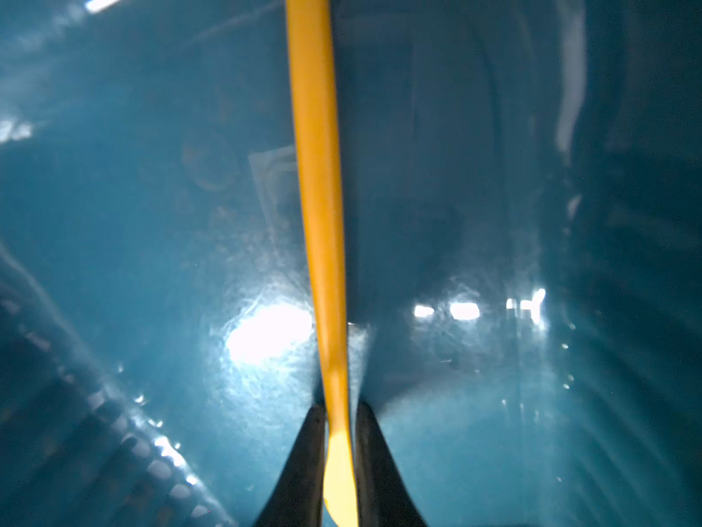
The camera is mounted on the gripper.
(1) Now determine: the surface at (217, 508) or the surface at (164, 154), which is farther from the camera?
Solution: surface at (217, 508)
(2) Ranking the surface at (105, 402) and the surface at (385, 460) by distance from the camera, which comes out farther?
Solution: surface at (105, 402)
(3) Estimate how far from the lens the surface at (173, 343) is. [inches] Leave out the unit.
Solution: 3.5
(4) I want to know how far the surface at (129, 510) is from the camera. [inches] Leave out the unit.
Solution: 4.0
(5) What is the distance between the camera and the surface at (488, 401)? [inches] Leave out the unit.
Solution: 3.6
